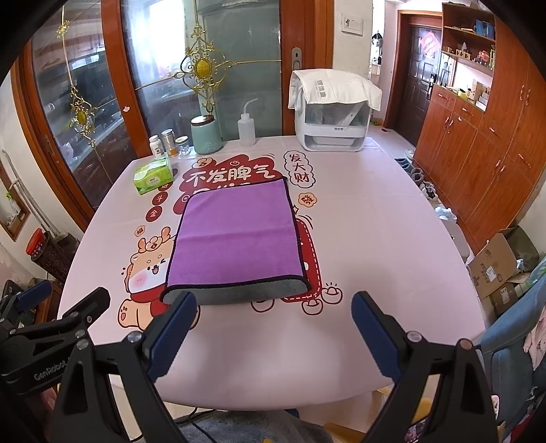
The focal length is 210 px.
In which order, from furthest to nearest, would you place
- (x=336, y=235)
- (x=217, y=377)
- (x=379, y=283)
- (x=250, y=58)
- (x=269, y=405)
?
(x=250, y=58)
(x=336, y=235)
(x=379, y=283)
(x=217, y=377)
(x=269, y=405)

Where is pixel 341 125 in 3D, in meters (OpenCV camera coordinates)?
(0.233, -0.376, 0.622)

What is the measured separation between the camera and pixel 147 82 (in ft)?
1.831

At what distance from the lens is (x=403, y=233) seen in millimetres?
467

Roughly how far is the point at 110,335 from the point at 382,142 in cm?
315.0

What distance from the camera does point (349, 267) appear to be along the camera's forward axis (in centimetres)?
41.8

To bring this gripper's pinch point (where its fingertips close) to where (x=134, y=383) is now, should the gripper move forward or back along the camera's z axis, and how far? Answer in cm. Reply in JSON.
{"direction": "back", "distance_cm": 8.2}

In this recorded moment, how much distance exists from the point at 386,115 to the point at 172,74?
3279 mm

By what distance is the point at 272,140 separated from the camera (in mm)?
784

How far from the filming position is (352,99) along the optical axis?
0.526 m

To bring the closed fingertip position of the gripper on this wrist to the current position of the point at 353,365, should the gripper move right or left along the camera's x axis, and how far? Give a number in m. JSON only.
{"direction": "right", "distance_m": 0.138}

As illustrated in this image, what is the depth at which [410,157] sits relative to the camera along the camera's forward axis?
81.39 inches

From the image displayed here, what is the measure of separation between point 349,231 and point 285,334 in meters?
0.281

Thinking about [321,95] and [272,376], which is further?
[321,95]

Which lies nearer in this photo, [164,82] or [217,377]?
[217,377]

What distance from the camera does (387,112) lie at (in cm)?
256.5

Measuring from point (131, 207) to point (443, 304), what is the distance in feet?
3.030

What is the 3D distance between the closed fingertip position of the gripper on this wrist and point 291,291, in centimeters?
25.9

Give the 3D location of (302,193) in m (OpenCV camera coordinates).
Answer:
(0.079, -0.115, 0.570)

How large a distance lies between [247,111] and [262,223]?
554 millimetres

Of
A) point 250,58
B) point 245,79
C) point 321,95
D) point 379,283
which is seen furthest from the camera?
point 245,79

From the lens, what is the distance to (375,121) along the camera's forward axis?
283.3 centimetres

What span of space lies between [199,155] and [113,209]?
0.391 metres

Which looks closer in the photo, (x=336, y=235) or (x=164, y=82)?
(x=336, y=235)

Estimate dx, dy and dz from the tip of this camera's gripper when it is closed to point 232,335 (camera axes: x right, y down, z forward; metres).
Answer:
(-0.075, 0.145, 0.209)

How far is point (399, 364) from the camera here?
0.199ft

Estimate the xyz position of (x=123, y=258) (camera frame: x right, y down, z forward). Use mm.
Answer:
(-397, 64, 445)
